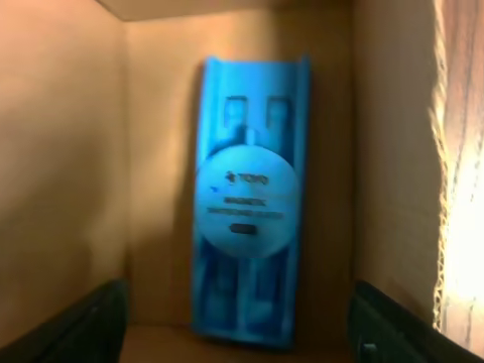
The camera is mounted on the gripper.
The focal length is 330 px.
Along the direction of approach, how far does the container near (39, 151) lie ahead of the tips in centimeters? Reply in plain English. Estimated 5.5 cm.
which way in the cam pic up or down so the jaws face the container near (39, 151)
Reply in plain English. Up, toward the container near (39, 151).
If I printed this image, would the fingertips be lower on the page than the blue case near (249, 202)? Yes.
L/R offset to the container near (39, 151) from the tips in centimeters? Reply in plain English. 7.9 cm left, more or less.
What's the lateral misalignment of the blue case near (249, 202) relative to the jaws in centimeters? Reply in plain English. Looks like 0.8 cm right.
